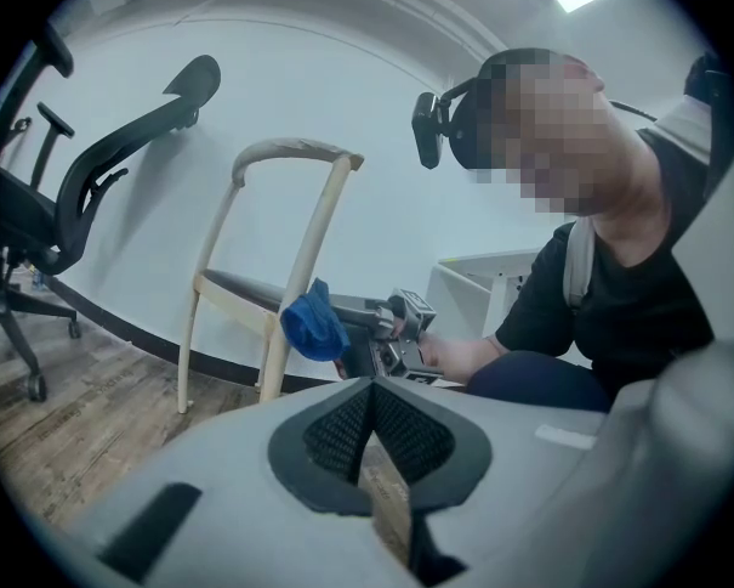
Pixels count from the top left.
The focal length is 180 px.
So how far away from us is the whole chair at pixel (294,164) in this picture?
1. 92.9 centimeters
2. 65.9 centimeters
2
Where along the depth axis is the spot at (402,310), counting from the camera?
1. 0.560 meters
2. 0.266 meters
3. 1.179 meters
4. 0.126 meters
2
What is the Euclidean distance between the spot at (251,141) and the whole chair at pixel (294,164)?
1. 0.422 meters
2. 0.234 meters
2
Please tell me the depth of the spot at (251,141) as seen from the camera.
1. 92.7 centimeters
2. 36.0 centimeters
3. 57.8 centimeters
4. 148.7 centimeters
3
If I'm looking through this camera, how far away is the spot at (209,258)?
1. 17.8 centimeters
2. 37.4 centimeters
2
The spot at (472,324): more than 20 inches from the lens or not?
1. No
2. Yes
2
